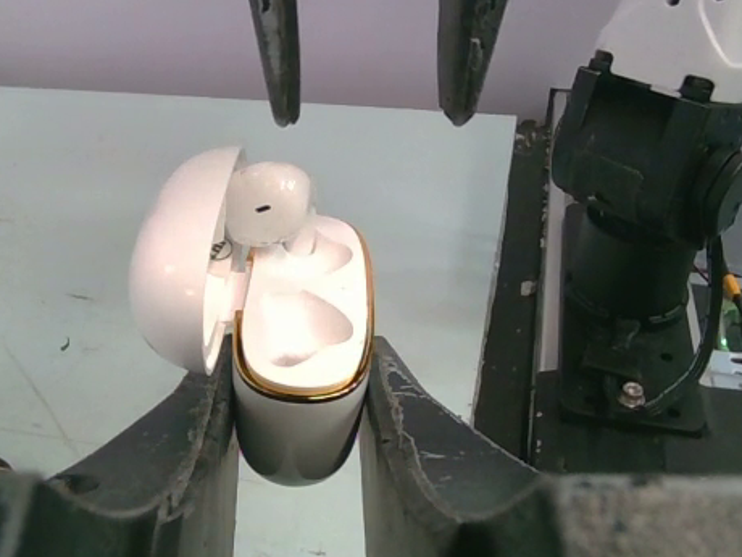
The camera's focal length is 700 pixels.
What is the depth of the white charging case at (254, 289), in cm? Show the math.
Actual size ≈ 4.9 cm
Opposite edges: (166, 184), (359, 414)
Size in pixels = sqrt((359 - 166)^2 + (414 - 184)^2) = 300 px
Distance from the camera = focal length * actual size / size in pixels = 700 * 4.9 / 300 = 11.4 cm
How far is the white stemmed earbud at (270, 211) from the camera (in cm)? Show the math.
Actual size ≈ 1.5 cm
Opposite edges: (270, 162), (270, 244)
Size in pixels = 244 - 162 = 82 px
Distance from the camera = focal length * actual size / size in pixels = 700 * 1.5 / 82 = 12.8 cm
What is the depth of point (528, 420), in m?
0.377
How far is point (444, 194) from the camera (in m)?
0.548
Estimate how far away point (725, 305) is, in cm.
41.5
